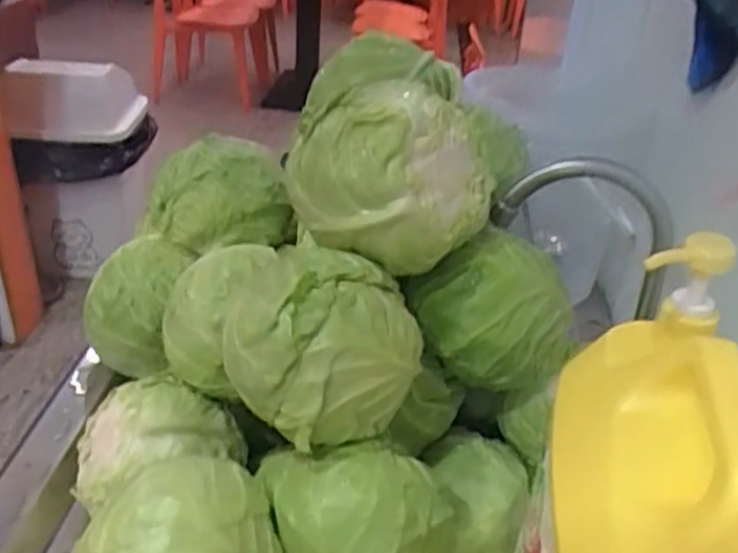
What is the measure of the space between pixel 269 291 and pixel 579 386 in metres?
0.21

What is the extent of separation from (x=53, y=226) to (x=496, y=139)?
1.96m

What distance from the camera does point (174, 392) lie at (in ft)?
2.06

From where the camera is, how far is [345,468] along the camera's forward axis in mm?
508

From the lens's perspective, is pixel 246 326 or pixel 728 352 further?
pixel 246 326

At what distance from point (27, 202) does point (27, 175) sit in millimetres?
87

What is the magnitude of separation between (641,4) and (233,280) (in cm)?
64.3

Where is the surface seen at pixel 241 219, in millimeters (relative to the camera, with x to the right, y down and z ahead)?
(-123, -55, 723)

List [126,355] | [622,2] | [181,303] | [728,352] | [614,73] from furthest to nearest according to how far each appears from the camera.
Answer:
[614,73] > [622,2] > [126,355] > [181,303] > [728,352]

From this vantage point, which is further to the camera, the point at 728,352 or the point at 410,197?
the point at 410,197

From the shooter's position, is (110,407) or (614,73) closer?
(110,407)

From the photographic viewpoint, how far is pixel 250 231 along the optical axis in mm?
732

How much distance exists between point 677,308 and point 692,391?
0.07 m

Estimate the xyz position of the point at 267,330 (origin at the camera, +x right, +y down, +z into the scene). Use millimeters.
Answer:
(-66, 35, 487)

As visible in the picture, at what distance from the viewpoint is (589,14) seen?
903 millimetres

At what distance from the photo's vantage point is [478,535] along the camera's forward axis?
60.3cm

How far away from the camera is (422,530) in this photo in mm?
502

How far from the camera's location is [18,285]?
6.986 ft

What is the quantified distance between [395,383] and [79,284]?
6.631 feet

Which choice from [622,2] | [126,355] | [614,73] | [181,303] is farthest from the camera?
[614,73]

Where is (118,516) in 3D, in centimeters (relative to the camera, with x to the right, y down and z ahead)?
(-15.1, 14.6, 45.4)

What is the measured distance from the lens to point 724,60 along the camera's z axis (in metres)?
0.65

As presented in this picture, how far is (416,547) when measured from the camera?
0.50 m
